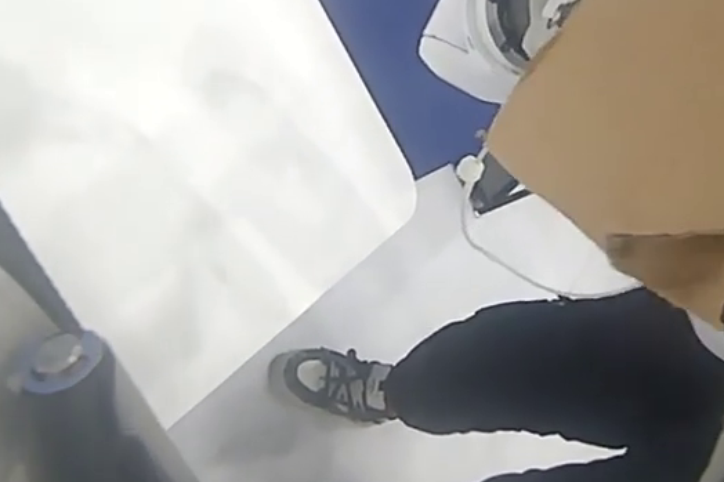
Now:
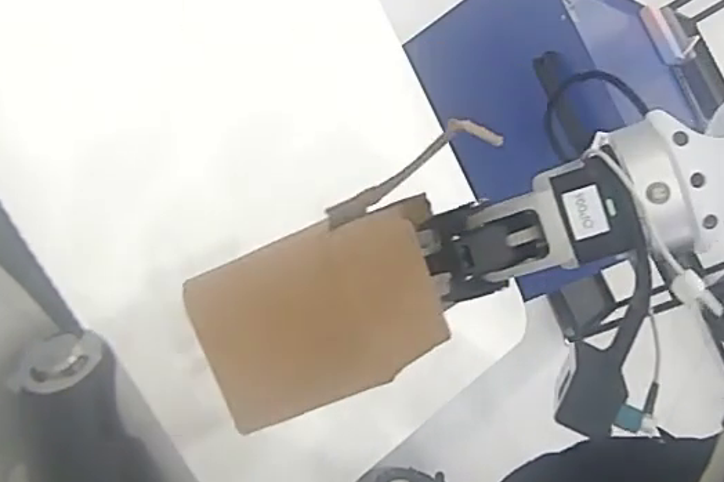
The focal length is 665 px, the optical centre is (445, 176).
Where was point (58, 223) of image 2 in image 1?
out of view
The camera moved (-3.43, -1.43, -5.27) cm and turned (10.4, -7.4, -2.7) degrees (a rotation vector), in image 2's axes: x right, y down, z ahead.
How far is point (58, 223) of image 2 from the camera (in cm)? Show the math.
Match in image 1: out of view, so can't triangulate
Depth ≈ 37.5 cm
